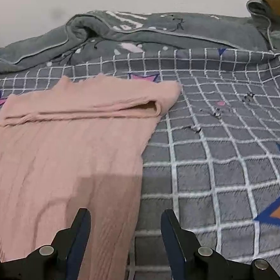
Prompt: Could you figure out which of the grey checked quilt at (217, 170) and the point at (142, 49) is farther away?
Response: The point at (142, 49), by depth.

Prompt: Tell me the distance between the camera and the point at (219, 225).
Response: Approximately 0.163 m.

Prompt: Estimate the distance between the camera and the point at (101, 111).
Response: Depth: 0.326 m.

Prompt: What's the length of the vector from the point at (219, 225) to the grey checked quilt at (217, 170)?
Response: Around 0.062 m, point to point.

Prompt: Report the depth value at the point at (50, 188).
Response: About 0.199 m from the camera.

